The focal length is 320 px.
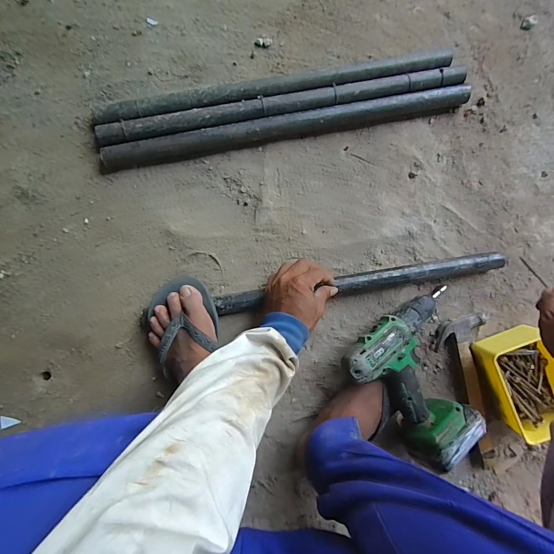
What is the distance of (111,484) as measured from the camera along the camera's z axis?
0.229 metres

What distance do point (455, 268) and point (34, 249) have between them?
2.216 ft

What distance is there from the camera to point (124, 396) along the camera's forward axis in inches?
20.77

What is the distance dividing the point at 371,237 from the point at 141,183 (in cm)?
39.2

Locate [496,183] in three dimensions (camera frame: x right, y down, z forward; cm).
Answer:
(38.0, -16.2, 55.5)

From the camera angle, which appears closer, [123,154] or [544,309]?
[544,309]

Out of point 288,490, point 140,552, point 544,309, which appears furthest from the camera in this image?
point 288,490

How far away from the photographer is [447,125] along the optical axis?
1.815 feet

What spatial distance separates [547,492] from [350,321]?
30.5 centimetres

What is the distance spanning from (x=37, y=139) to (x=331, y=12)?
52.3 centimetres

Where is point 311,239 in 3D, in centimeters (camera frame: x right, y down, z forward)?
(5.7, -6.3, 53.9)

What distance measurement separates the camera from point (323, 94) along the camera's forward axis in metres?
0.511

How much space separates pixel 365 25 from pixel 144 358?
670 millimetres

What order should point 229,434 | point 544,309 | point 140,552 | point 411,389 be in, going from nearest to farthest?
point 140,552 → point 229,434 → point 544,309 → point 411,389

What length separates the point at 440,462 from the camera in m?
0.457

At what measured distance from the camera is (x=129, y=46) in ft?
1.698

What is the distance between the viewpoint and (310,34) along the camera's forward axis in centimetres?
53.9

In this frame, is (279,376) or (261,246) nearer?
(279,376)

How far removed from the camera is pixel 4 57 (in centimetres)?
50.6

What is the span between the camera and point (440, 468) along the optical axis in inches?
17.95

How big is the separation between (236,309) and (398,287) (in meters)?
0.277

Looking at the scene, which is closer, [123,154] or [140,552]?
[140,552]

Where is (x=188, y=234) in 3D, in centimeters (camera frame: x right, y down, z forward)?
(-14.5, -7.0, 52.2)
